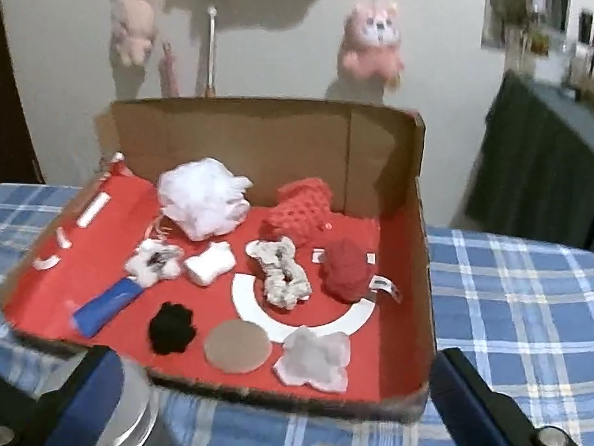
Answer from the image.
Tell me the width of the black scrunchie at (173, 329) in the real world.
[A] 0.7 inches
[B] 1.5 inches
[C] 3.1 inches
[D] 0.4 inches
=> [B]
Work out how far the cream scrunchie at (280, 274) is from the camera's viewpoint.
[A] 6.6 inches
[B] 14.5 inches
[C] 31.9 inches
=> [B]
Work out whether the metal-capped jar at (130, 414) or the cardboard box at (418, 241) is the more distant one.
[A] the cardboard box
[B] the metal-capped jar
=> [A]
